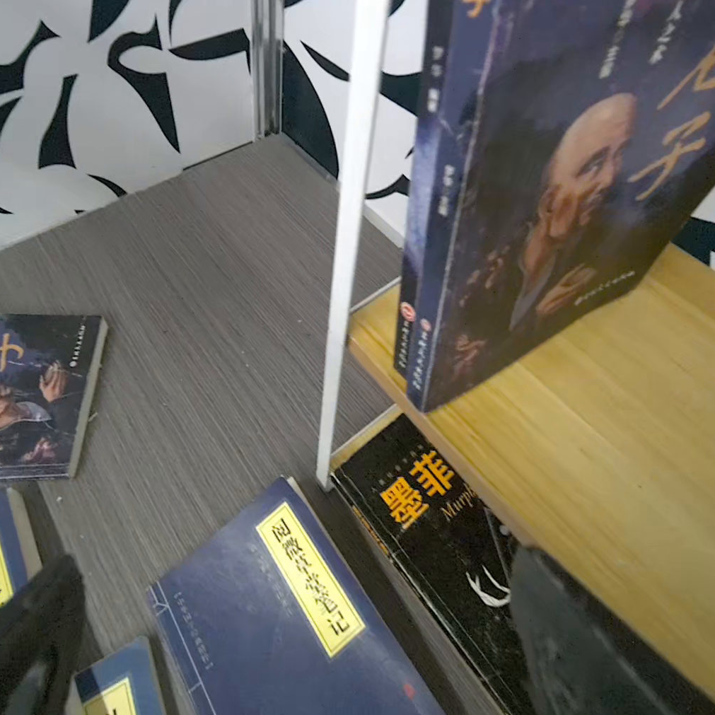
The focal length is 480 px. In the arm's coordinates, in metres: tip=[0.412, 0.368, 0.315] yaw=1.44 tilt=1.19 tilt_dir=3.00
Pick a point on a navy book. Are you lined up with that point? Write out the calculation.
Navy book: pixel (281, 643)
Where the gripper would land if lowered straight down: (279, 692)
Error right in the picture ≈ 0.001 m
Error up in the picture ≈ 0.024 m
Picture right, in the arm's axes = (cos(yaw), sin(yaw)) = (cos(1.44), sin(1.44)) = (0.130, 0.991)
Picture up, in the arm's axes = (-sin(yaw), cos(yaw)) = (-0.991, 0.130)
Move = error right × picture right + error up × picture up = 0.001 × (0.130, 0.991) + 0.024 × (-0.991, 0.130) = (-0.024, 0.004) m
Target = tip + move = (0.412, 0.368) + (-0.024, 0.004) = (0.388, 0.372) m
Length of the move = √((-0.024)² + 0.004²) = 0.024 m
Lined up (within 0.02 m)? 0.024 ≥ 0.02, so no
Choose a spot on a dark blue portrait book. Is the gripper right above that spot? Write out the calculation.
Dark blue portrait book: pixel (115, 687)
Where the gripper would land if lowered straight down: (279, 692)
Error right in the picture ≈ -0.105 m
Error up in the picture ≈ 0.003 m
Picture right, in the arm's axes = (cos(yaw), sin(yaw)) = (cos(1.44), sin(1.44)) = (0.130, 0.991)
Picture up, in the arm's axes = (-sin(yaw), cos(yaw)) = (-0.991, 0.130)
Move = error right × picture right + error up × picture up = -0.105 × (0.130, 0.991) + 0.003 × (-0.991, 0.130) = (-0.017, -0.104) m
Target = tip + move = (0.412, 0.368) + (-0.017, -0.104) = (0.395, 0.264) m
Length of the move = √((-0.017)² + (-0.104)²) = 0.105 m
Lined up (within 0.02 m)? 0.105 ≥ 0.02, so no
